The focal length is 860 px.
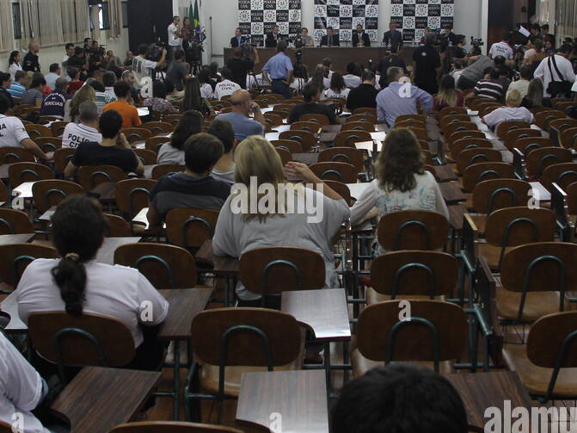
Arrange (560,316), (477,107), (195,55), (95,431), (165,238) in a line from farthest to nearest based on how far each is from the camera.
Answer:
(195,55) → (477,107) → (165,238) → (560,316) → (95,431)

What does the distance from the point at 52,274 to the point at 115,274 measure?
247 millimetres

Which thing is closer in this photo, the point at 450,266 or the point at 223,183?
the point at 450,266

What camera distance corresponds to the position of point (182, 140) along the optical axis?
267 inches

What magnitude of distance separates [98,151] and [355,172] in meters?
2.07

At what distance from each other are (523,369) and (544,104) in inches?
371

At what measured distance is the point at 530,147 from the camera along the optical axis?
747 centimetres

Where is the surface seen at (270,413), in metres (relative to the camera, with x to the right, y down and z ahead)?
(-0.06, 0.61, 2.64)

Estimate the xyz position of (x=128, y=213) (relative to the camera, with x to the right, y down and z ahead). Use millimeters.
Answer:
(-1181, -18, 6316)

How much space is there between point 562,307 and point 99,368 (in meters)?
2.57

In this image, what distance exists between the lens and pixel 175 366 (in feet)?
12.4

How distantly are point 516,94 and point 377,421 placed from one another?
8998 millimetres

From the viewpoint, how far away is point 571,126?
9.07 meters

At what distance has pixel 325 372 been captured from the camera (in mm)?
3266

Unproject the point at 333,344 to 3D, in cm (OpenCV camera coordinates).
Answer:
(27, 78, 517)

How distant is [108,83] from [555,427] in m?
9.56

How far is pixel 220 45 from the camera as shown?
27086 mm

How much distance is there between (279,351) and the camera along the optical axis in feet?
11.5

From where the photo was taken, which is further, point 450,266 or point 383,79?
point 383,79

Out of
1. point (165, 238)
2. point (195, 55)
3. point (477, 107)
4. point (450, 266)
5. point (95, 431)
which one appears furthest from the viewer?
point (195, 55)

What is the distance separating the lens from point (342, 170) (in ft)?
22.1

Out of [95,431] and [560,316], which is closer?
[95,431]

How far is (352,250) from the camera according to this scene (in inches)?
242
